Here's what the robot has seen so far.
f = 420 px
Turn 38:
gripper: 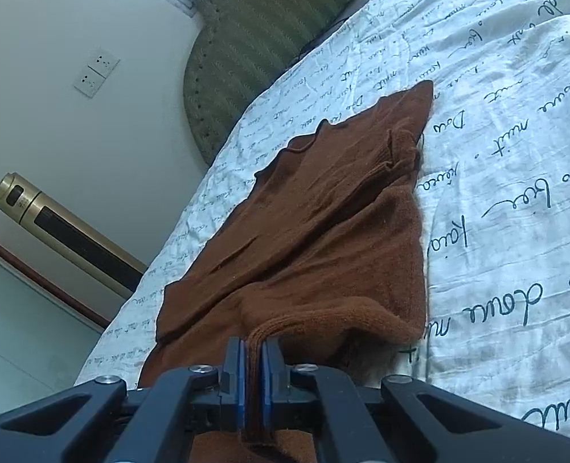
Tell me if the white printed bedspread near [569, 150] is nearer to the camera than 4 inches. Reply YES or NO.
NO
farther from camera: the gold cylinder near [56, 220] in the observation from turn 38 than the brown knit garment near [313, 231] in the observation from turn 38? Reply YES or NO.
YES
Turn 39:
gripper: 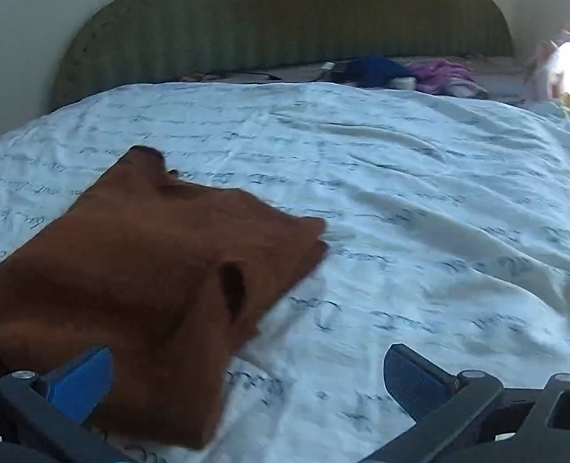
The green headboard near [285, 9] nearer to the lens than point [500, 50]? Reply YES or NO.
YES
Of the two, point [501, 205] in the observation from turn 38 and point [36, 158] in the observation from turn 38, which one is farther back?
point [36, 158] in the observation from turn 38
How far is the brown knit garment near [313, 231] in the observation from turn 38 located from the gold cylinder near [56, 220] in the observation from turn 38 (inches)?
42.5
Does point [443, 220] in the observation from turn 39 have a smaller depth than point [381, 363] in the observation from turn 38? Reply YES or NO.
NO
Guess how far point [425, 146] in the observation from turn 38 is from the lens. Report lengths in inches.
14.1
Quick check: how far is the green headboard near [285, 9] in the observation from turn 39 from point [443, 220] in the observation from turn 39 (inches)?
48.8
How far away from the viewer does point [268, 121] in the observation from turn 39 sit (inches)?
24.9
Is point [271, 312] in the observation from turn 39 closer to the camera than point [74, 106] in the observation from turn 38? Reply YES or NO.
YES
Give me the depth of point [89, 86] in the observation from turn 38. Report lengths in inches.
52.1
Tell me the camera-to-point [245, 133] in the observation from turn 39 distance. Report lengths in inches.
23.6
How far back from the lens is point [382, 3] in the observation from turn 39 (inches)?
57.8
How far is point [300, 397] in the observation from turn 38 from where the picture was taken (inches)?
3.6
